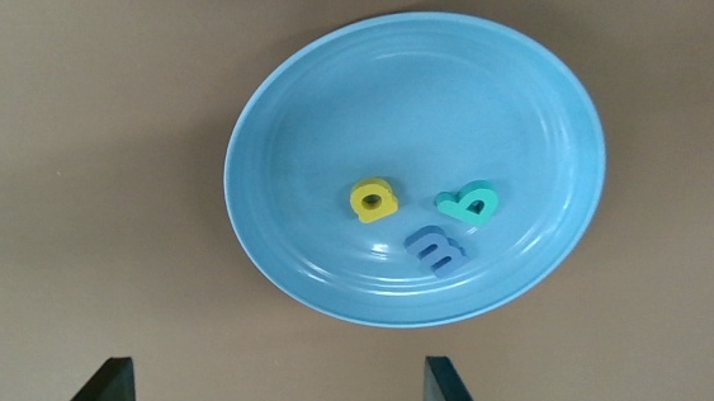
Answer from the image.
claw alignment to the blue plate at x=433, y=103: right 7.2 cm, then up 9.4 cm
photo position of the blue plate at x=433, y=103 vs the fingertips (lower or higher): higher
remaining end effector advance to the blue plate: 9.7 cm
